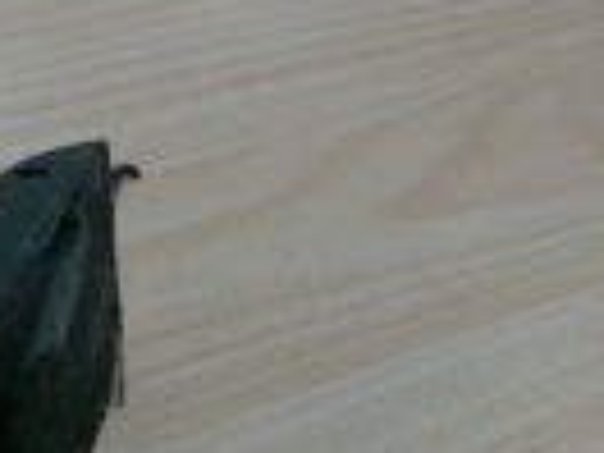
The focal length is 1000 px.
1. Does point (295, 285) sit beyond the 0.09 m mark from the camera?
yes
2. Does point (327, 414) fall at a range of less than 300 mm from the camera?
yes
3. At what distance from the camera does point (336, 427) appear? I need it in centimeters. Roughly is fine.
17 cm
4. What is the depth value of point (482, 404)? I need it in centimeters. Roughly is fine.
18 cm
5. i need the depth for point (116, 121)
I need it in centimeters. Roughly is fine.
22 cm
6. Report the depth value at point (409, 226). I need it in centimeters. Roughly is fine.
21 cm
